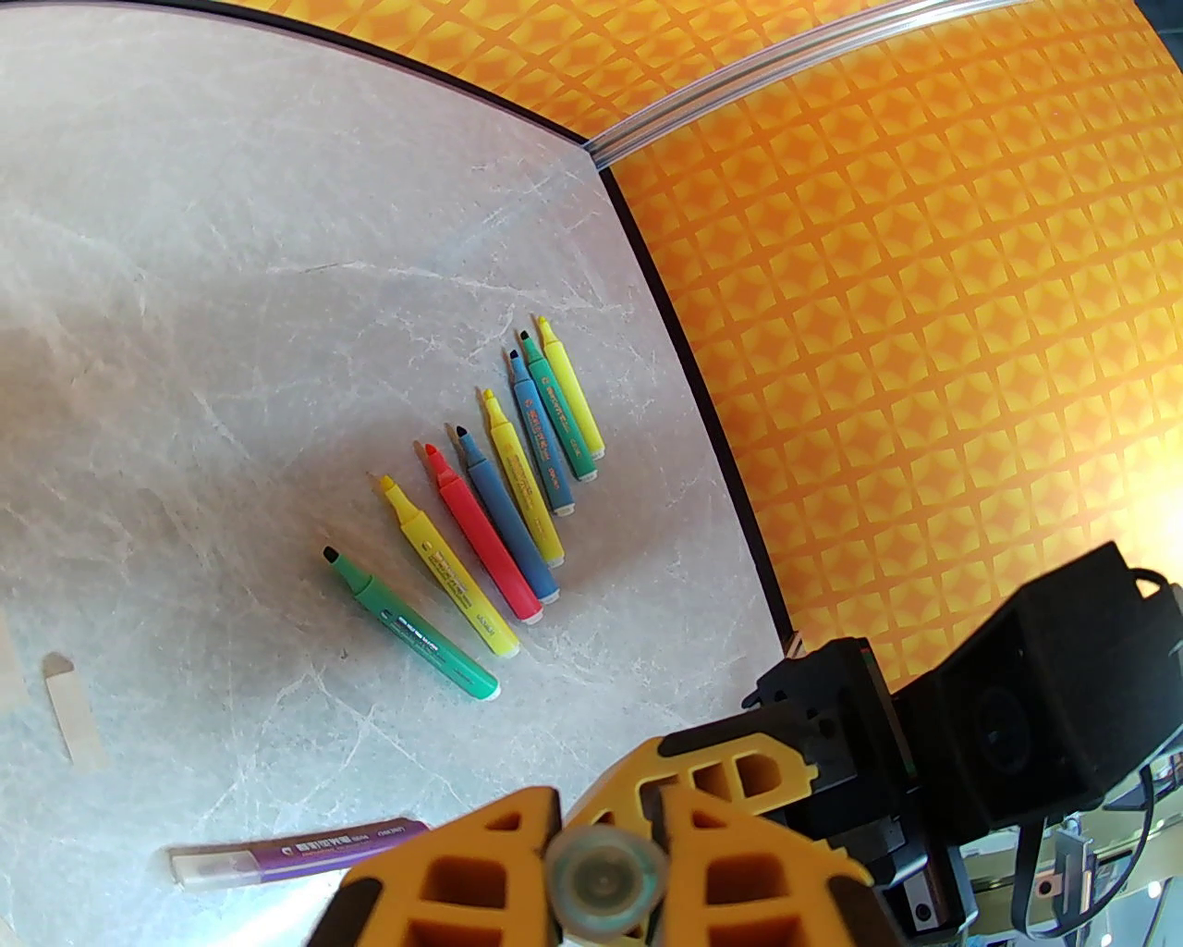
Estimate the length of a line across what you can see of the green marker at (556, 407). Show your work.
True size ≈ 12.3 cm
Endpoints: (522, 331), (590, 480)
Apparent size = √((590 − 522)² + (480 − 331)²) = 164 px
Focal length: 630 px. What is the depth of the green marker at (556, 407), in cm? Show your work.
Distance = focal length × true size / apparent size = 630 × 12.3 / 164 = 47.2 cm
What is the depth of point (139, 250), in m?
0.22
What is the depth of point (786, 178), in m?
0.68
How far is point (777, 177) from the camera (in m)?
0.69
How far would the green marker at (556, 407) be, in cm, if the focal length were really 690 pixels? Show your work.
Distance = focal length × true size / apparent size = 690 × 12.3 / 164 = 51.8 cm
